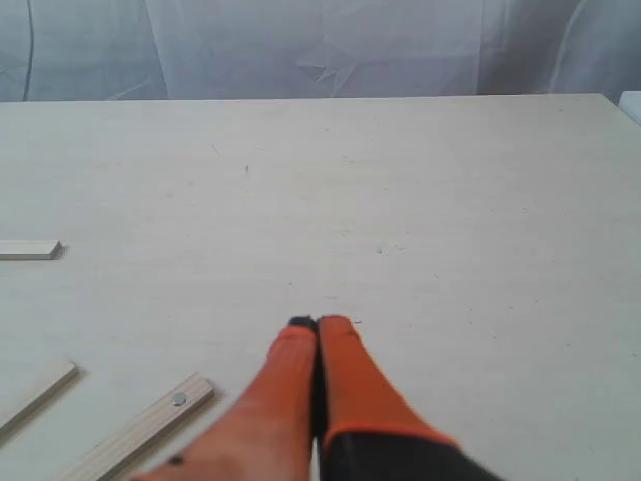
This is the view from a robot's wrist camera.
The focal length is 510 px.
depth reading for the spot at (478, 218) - 0.445 meters.
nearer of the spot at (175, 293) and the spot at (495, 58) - The spot at (175, 293).
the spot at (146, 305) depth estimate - 0.374 meters.
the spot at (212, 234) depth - 0.436 meters.
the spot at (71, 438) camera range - 0.294 meters.
